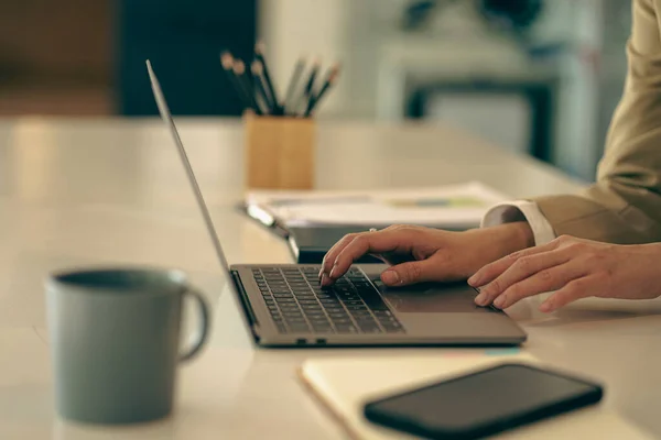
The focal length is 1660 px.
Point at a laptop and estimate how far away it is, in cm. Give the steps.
Pixel: (348, 301)
Edge pixels: (213, 242), (517, 344)
Size in the image = √((517 - 213)² + (344 - 242)²) = 321 px
True size ≈ 25.2 cm
Distance = focal length × true size / size in the image = 1660 × 25.2 / 321 = 130.3 cm
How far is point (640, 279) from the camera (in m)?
1.352
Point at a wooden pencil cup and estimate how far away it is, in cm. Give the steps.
Pixel: (279, 152)
Edge pixels: (270, 117), (289, 188)
Size in the image = √((289 - 270)² + (188 - 117)²) = 73 px
True size ≈ 8.5 cm
Distance = focal length × true size / size in the image = 1660 × 8.5 / 73 = 193.3 cm
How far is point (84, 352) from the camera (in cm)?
107.1
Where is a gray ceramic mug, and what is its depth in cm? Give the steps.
Pixel: (118, 341)
Edge pixels: (95, 422), (138, 268)
Size in the image = √((138 - 95)² + (422 - 268)²) = 160 px
True size ≈ 10.4 cm
Distance = focal length × true size / size in the image = 1660 × 10.4 / 160 = 107.9 cm
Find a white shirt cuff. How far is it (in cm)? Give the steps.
Pixel: (520, 216)
Edge pixels: (489, 209), (554, 232)
Size in the image = √((554 - 489)² + (232 - 209)²) = 69 px
True size ≈ 6.3 cm
Distance = focal length × true size / size in the image = 1660 × 6.3 / 69 = 151.6 cm
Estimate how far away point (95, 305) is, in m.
1.061
